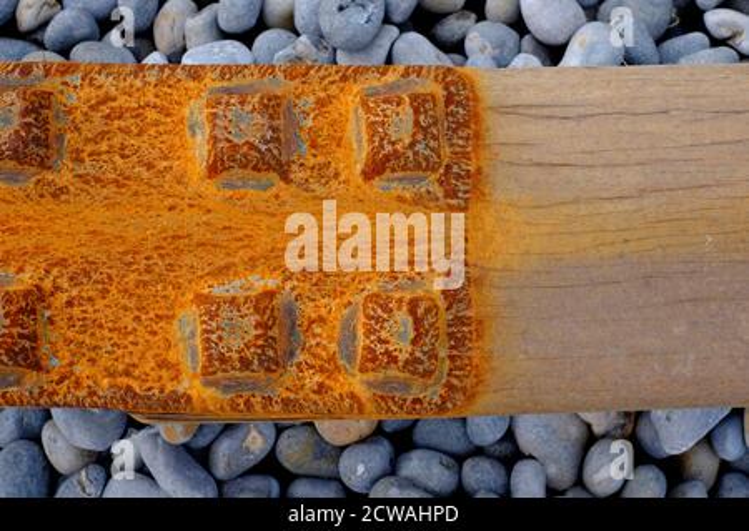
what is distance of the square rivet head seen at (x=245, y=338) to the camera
~0.769 m
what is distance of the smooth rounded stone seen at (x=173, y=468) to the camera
~0.994 m
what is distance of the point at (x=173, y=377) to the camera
~0.786 m
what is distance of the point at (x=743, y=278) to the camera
~0.802 m
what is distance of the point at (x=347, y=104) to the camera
~0.801 m
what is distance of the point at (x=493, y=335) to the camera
~0.797 m
